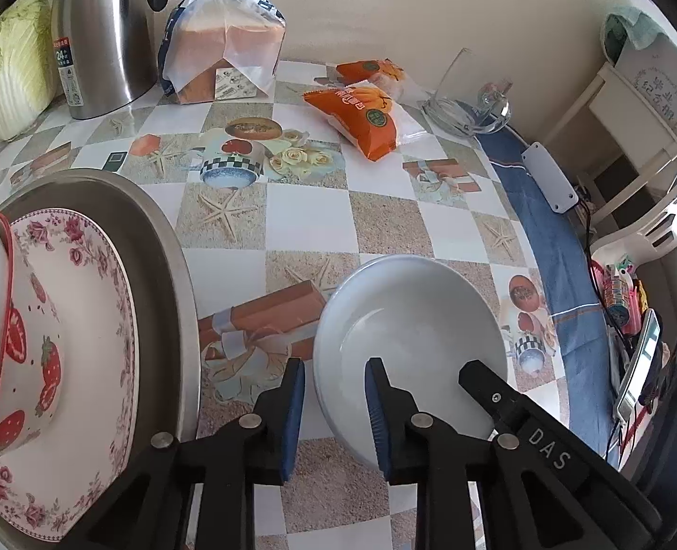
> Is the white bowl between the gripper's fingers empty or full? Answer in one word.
Empty
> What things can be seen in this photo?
A white bowl, a floral plate and a strawberry-print bowl in a metal tray, orange packets, bagged bread, a clear glass mug, a cabbage and a metal kettle are in view.
> Need the farther of the spot at <276, 438> and the floral plate seen at <93, 326> from the camera. Tell me briefly.
The more distant is the floral plate seen at <93, 326>.
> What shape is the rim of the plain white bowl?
The rim of the bowl is round.
